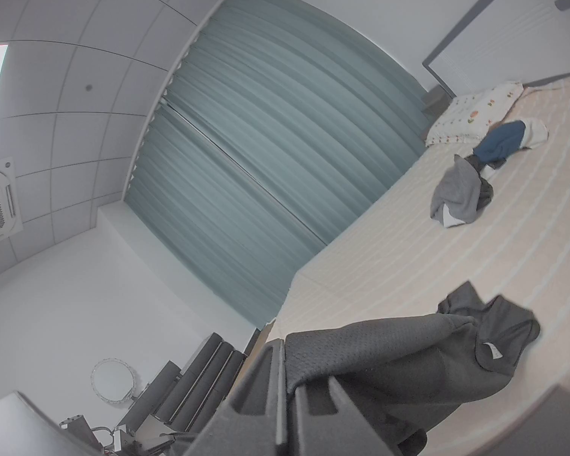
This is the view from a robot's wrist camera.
Can you measure the spot at pixel (204, 186) to the spot at pixel (414, 181) (m)? Just the number.
1.96
Depth order question: does the spot at pixel (205, 180) come after the spot at pixel (414, 181) going away from the camera? Yes or no?
yes
Guess how far the spot at pixel (410, 295) is from the lens. Report lengths in m. Just the number.
0.49
